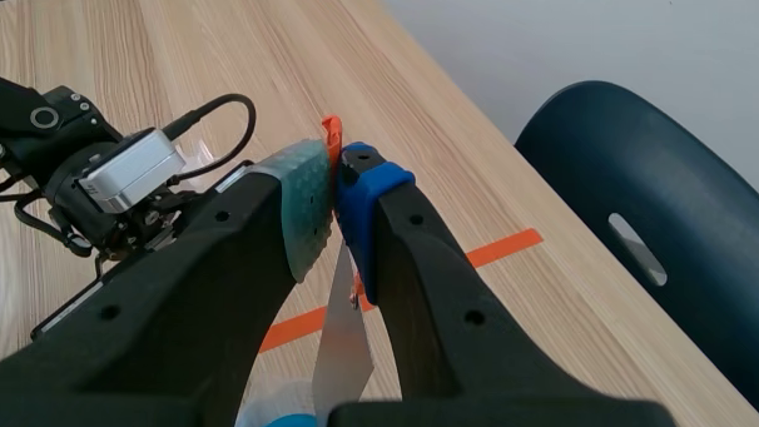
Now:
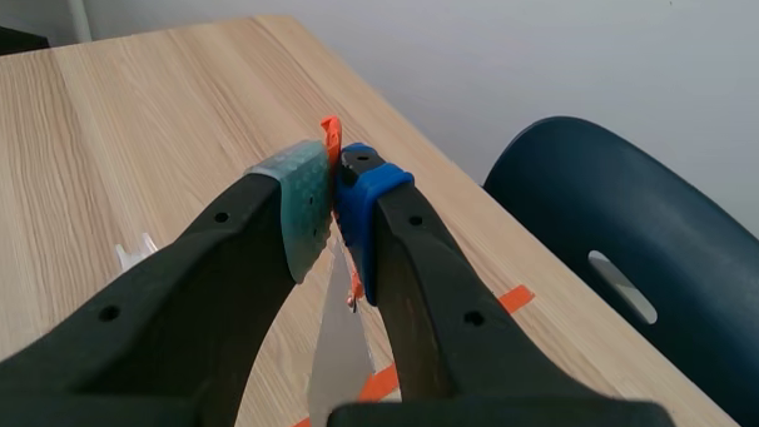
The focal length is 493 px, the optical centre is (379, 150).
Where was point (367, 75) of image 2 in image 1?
[420, 39]
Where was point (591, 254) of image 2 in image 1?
[611, 216]
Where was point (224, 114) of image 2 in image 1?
[279, 55]
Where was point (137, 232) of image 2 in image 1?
[193, 141]
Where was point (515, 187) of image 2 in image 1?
[545, 147]
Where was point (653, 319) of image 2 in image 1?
[662, 282]
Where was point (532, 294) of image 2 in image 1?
[542, 238]
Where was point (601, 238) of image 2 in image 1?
[623, 202]
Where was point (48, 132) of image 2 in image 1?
[126, 56]
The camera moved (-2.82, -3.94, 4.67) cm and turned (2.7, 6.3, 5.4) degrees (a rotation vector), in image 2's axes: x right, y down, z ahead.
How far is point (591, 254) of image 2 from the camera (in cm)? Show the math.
Match in image 1: (611, 216)
Lens distortion: small
Without the rotation = (611, 216) rotated by (-2.7, -6.3, -5.4) degrees = (555, 217)
Shift in y = 217 - 254 = -37 px
Pixels from centre = 217 - 150 = 67 px
Depth = (focal length * move down - pixels from centre * move ahead) / shift = (493 * (-3.94) - 67 * 4.67) / (-37) = (-1942.42 - 312.89) / (-37) = -2255.31 / (-37) = 61.0 cm
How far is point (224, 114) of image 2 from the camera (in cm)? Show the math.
Match in image 1: (279, 55)
Lens distortion: small
Without the rotation = (279, 55) rotated by (-2.7, -6.3, -5.4) degrees = (214, 89)
Shift in y = 89 - 114 = -25 px
Pixels from centre = 89 - 150 = -61 px
Depth = (focal length * move down - pixels from centre * move ahead) / shift = (493 * (-3.94) - (-61) * 4.67) / (-25) = (-1942.42 - (-284.87)) / (-25) = -1657.55 / (-25) = 66.3 cm
